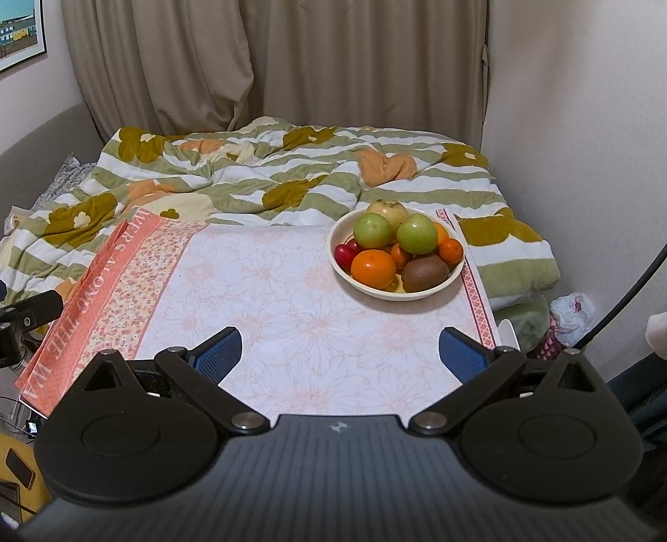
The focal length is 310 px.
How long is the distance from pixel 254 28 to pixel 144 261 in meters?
1.224

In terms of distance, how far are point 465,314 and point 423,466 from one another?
0.378m

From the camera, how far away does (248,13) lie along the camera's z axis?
1054mm

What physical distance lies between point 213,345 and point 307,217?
2.277ft

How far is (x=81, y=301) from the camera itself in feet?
1.273

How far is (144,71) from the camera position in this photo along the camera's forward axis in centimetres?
112.5

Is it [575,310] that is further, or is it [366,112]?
[366,112]

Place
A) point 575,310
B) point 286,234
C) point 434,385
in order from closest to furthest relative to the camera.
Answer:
point 434,385 < point 286,234 < point 575,310

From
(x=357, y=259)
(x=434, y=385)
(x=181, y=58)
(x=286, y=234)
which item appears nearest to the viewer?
(x=434, y=385)

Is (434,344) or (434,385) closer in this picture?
(434,385)

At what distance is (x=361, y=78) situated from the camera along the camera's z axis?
1302 millimetres

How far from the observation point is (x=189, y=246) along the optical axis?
50.3cm

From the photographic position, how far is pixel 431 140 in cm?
122.4

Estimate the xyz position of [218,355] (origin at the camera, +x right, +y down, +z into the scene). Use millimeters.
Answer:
(-45, 37, 107)

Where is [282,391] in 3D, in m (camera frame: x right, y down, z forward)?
(-0.061, 0.148, 0.318)

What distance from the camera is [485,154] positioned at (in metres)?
1.315

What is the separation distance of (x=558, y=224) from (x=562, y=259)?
0.112 metres

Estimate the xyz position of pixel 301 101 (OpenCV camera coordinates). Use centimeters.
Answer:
(-18.1, -78.2, 142.5)

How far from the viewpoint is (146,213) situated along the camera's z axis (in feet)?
1.904

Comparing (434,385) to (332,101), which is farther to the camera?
(332,101)

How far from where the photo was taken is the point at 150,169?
101.8cm

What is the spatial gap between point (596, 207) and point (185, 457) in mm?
936

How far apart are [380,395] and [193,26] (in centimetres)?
154.0
